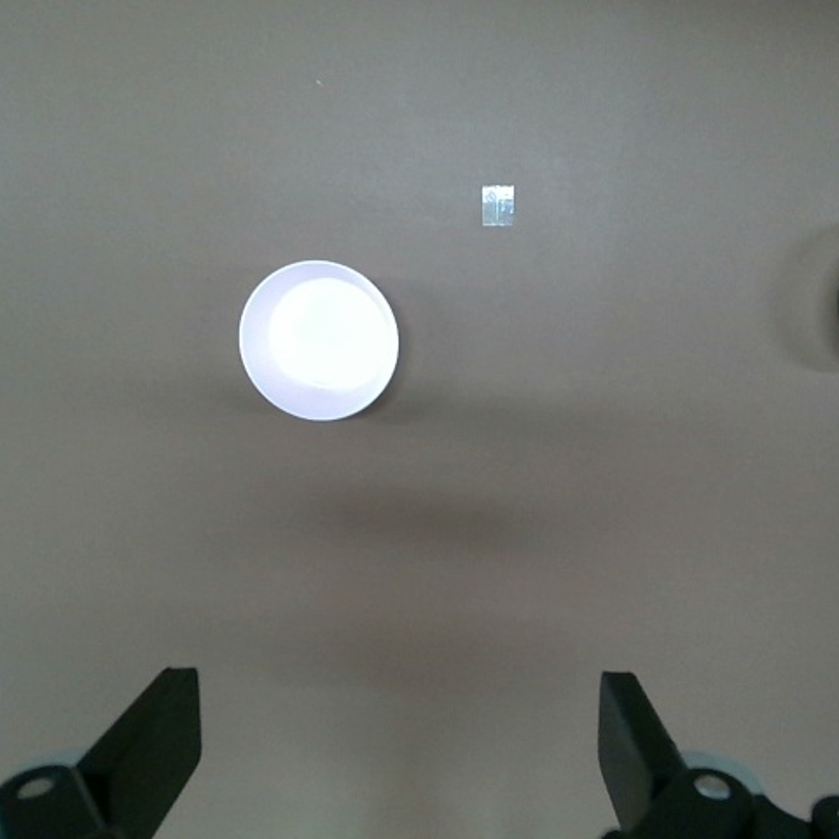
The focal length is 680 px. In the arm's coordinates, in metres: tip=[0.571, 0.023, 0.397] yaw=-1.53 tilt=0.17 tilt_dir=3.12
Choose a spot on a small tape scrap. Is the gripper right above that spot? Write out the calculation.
Small tape scrap: pixel (499, 203)
Where the gripper would land: (437, 378)
Offset right in the picture ≈ 0.053 m
Offset up in the picture ≈ 0.137 m
Picture right, in the arm's axes = (cos(yaw), sin(yaw)) = (cos(-1.53), sin(-1.53)) = (0.041, -0.999)
Picture up, in the arm's axes = (-sin(yaw), cos(yaw)) = (0.999, 0.041)
Move = offset right * picture right + offset up * picture up = 0.053 * (0.041, -0.999) + 0.137 * (0.999, 0.041) = (0.139, -0.047) m
Target = tip + move = (0.571, 0.023) + (0.139, -0.047) = (0.710, -0.024) m
Length of the move = sqrt(0.139^2 + (-0.047)^2) = 0.147 m
Lined up (within 0.02 m)? 0.147 >= 0.02, so no
